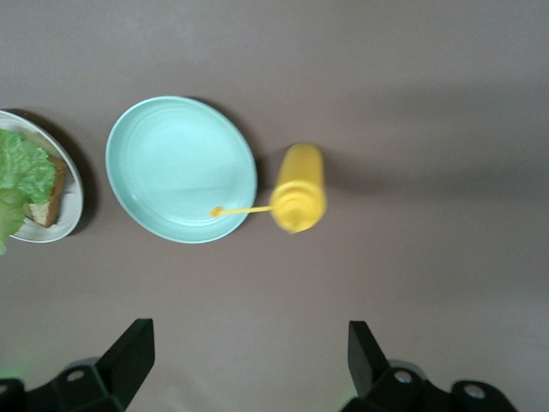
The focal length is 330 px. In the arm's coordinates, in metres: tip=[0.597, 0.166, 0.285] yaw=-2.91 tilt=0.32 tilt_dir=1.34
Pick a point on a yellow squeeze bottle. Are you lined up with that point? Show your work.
Yellow squeeze bottle: at (296, 208)
Going straight down, the gripper lands at: (285, 215)
Gap right in the picture ≈ 0.009 m
Gap up in the picture ≈ 0.007 m
Picture right, in the arm's axes = (cos(yaw), sin(yaw)) = (cos(-2.91), sin(-2.91)) = (-0.973, -0.230)
Picture up, in the arm's axes = (-sin(yaw), cos(yaw)) = (0.230, -0.973)
Move = gap right × picture right + gap up × picture up = 0.009 × (-0.973, -0.230) + 0.007 × (0.230, -0.973) = (-0.007, -0.009) m
New position = tip + move = (0.597, 0.166) + (-0.007, -0.009) = (0.590, 0.157) m
Distance to move = √((-0.007)² + (-0.009)²) = 0.011 m
Lined up (within 0.02 m)? 0.011 < 0.02, so yes
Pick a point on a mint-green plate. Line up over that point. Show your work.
Mint-green plate: at (180, 162)
Going straight down, the gripper lands at: (285, 215)
Gap right in the picture ≈ -0.156 m
Gap up in the picture ≈ 0.003 m
Picture right, in the arm's axes = (cos(yaw), sin(yaw)) = (cos(-2.91), sin(-2.91)) = (-0.973, -0.230)
Picture up, in the arm's axes = (-sin(yaw), cos(yaw)) = (0.230, -0.973)
Move = gap right × picture right + gap up × picture up = -0.156 × (-0.973, -0.230) + 0.003 × (0.230, -0.973) = (0.152, 0.033) m
New position = tip + move = (0.597, 0.166) + (0.152, 0.033) = (0.749, 0.199) m
Distance to move = √(0.152² + 0.033²) = 0.156 m
Lined up to begin with (within 0.02 m)? 0.156 ≥ 0.02, so no
